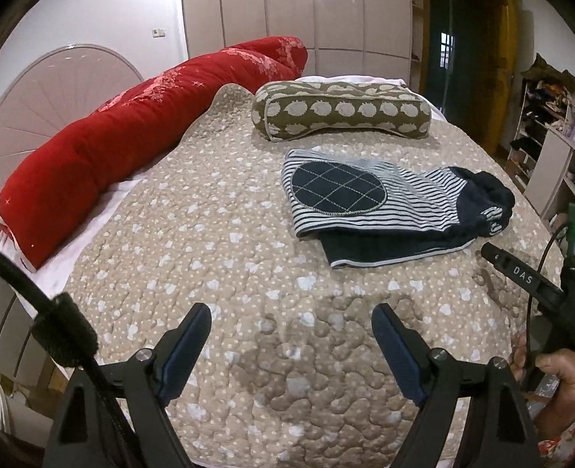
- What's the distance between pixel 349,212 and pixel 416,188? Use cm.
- 14.0 centimeters
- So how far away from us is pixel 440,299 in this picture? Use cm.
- 18.5 centimeters
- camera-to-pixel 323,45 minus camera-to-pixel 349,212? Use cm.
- 129.4 centimeters
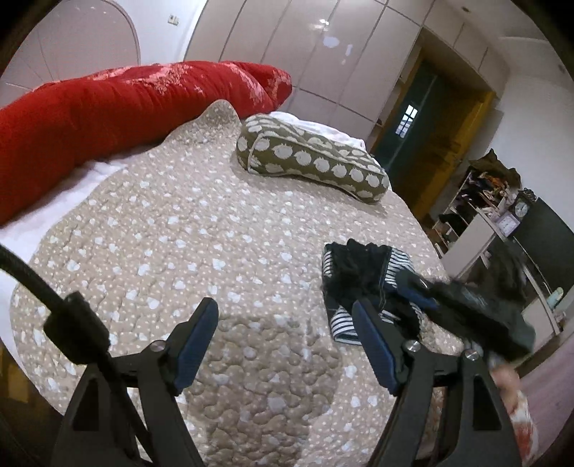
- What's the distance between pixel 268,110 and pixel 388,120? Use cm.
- 206.4 centimeters
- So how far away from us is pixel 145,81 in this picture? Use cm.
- 32.5 centimeters
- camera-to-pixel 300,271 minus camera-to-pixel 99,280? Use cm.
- 12.4 centimeters
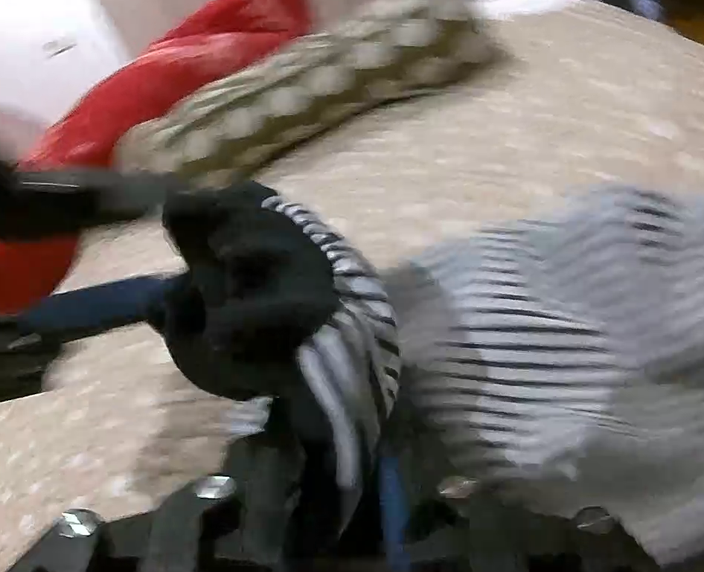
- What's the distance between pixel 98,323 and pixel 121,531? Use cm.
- 8.2 centimeters
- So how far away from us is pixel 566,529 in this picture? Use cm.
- 6.7 centimeters
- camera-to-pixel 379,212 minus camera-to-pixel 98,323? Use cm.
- 15.5 centimeters
